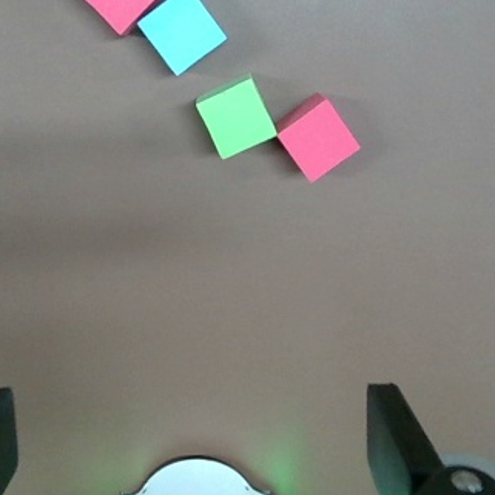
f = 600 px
<question>For the gripper to line up with the green cube, what vertical move in the gripper frame is needed? In millimeters, please.</question>
<answer>Up: 74 mm.</answer>
<question>What lateral offset do the fingertips have to make up to be aligned with the pink block located at x=318, y=141? In millimeters, please.</question>
<answer>Right: 99 mm.</answer>
<question>Side offset from my fingertips to the green cube? In millimeters, please.</question>
<answer>Right: 16 mm.</answer>
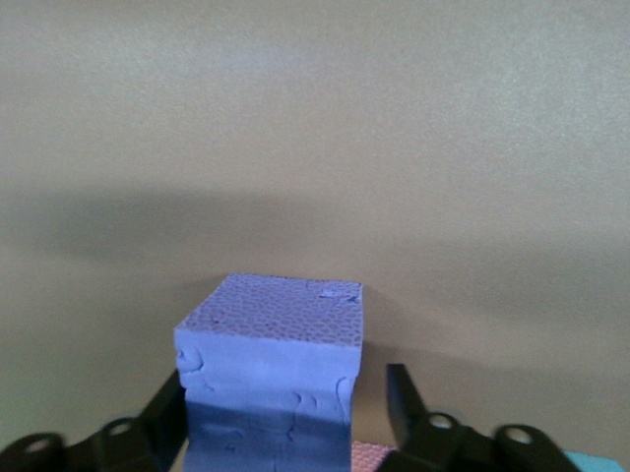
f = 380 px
<question>For the gripper to line up with the purple block, what vertical move in the gripper frame is needed? In millimeters, please.</question>
<answer>Up: 30 mm.</answer>
<question>What lateral offset do the fingertips have to make up to be aligned with the purple block? In millimeters, please.</question>
<answer>Left: 4 mm.</answer>
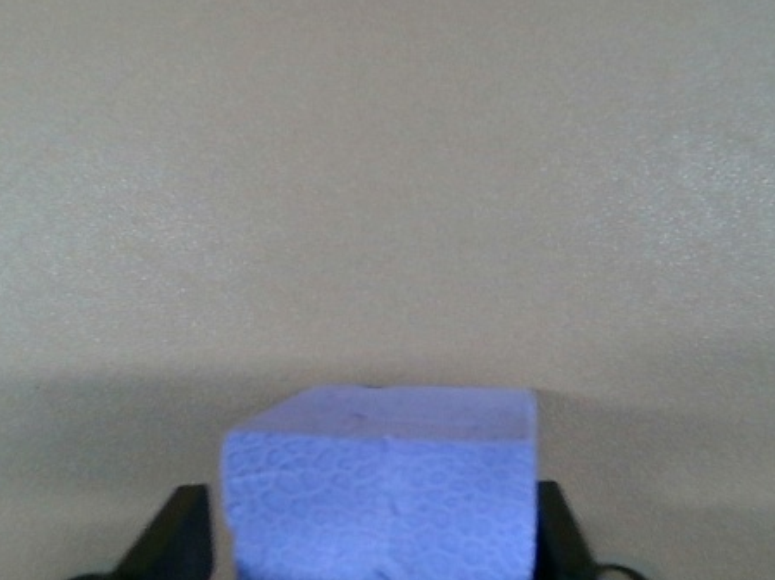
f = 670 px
<question>What lateral offset do the fingertips have to make up to be aligned with the purple block? In millimeters, please.</question>
<answer>Right: 4 mm.</answer>
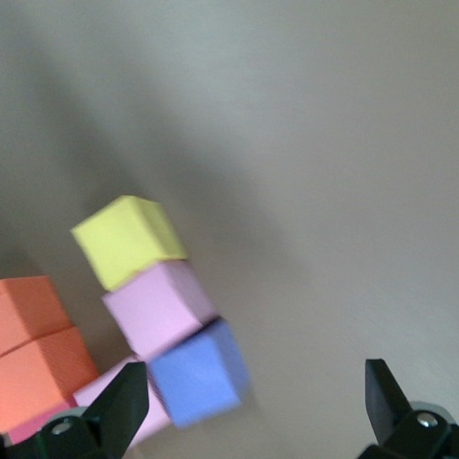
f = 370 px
<question>What lateral offset do the fingertips have to make up to be aligned with the purple block located at x=163, y=306? In millimeters, please.</question>
<answer>Left: 86 mm.</answer>
